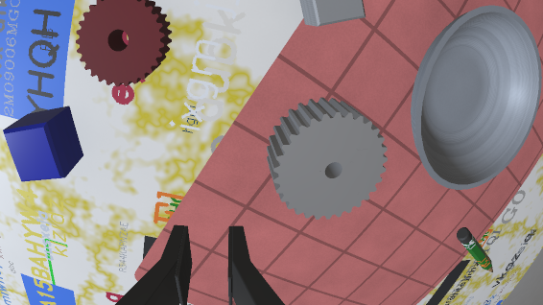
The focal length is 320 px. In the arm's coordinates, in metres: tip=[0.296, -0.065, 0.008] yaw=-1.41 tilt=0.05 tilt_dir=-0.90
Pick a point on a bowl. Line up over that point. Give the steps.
Bowl: at (476, 97)
Where the gripper would land: (211, 197)
Gap right in the image ≈ 0.145 m
Gap up in the image ≈ 0.055 m
Image right, in the arm's axes = (cos(yaw), sin(yaw)) = (cos(-1.41), sin(-1.41)) = (0.160, -0.987)
Image up, in the arm's axes = (-sin(yaw), cos(yaw)) = (0.987, 0.160)
Move = gap right · image right + gap up · image up = 0.145 · (0.160, -0.987) + 0.055 · (0.987, 0.160) = (0.077, -0.134) m
Target = tip + move = (0.296, -0.065) + (0.077, -0.134) = (0.373, -0.199) m
Distance to move = √(0.077² + (-0.134)²) = 0.155 m
Lined up already (within 0.02 m)? 0.155 ≥ 0.02, so no
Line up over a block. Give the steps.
Block: at (44, 144)
Where the gripper would land: (211, 197)
Gap right in the image ≈ -0.069 m
Gap up in the image ≈ 0.039 m
Image right, in the arm's axes = (cos(yaw), sin(yaw)) = (cos(-1.41), sin(-1.41)) = (0.160, -0.987)
Image up, in the arm's axes = (-sin(yaw), cos(yaw)) = (0.987, 0.160)
Move = gap right · image right + gap up · image up = -0.069 · (0.160, -0.987) + 0.039 · (0.987, 0.160) = (0.027, 0.074) m
Target = tip + move = (0.296, -0.065) + (0.027, 0.074) = (0.323, 0.009) m
Distance to move = √(0.027² + 0.074²) = 0.079 m
Lined up already (within 0.02 m)? 0.079 ≥ 0.02, so no
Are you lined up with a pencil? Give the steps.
Pencil: at (474, 248)
Where the gripper would land: (211, 197)
Gap right in the image ≈ 0.187 m
Gap up in the image ≈ -0.057 m
Image right, in the arm's axes = (cos(yaw), sin(yaw)) = (cos(-1.41), sin(-1.41)) = (0.160, -0.987)
Image up, in the arm's axes = (-sin(yaw), cos(yaw)) = (0.987, 0.160)
Move = gap right · image right + gap up · image up = 0.187 · (0.160, -0.987) + (-0.057) · (0.987, 0.160) = (-0.026, -0.194) m
Target = tip + move = (0.296, -0.065) + (-0.026, -0.194) = (0.270, -0.259) m
Distance to move = √((-0.026)² + (-0.194)²) = 0.196 m
Lined up (within 0.02 m)? 0.196 ≥ 0.02, so no
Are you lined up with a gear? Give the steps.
Gear: at (320, 150)
Where the gripper would land: (211, 197)
Gap right in the image ≈ 0.046 m
Gap up in the image ≈ 0.035 m
Image right, in the arm's axes = (cos(yaw), sin(yaw)) = (cos(-1.41), sin(-1.41)) = (0.160, -0.987)
Image up, in the arm's axes = (-sin(yaw), cos(yaw)) = (0.987, 0.160)
Move = gap right · image right + gap up · image up = 0.046 · (0.160, -0.987) + 0.035 · (0.987, 0.160) = (0.042, -0.040) m
Target = tip + move = (0.296, -0.065) + (0.042, -0.040) = (0.338, -0.105) m
Distance to move = √(0.042² + (-0.040)²) = 0.058 m
Lined up (within 0.02 m)? 0.058 ≥ 0.02, so no
